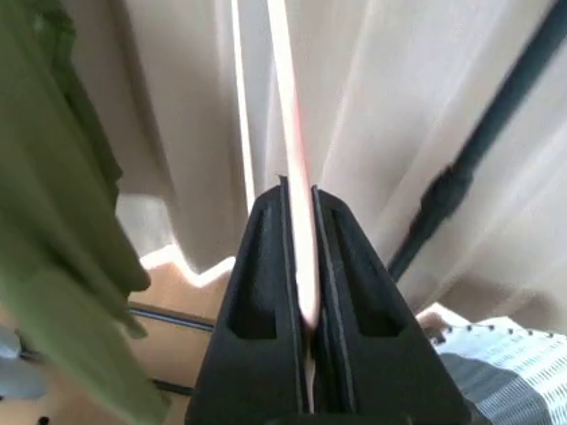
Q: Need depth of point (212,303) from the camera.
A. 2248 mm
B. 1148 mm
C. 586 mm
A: B
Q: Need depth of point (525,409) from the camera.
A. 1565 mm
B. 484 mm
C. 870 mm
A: C
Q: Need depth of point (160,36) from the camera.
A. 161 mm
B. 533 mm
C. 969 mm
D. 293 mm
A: B
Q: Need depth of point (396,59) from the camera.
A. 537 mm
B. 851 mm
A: A
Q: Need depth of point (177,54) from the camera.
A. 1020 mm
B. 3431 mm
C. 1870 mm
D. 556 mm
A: D
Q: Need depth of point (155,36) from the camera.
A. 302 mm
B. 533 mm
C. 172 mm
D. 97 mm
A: B
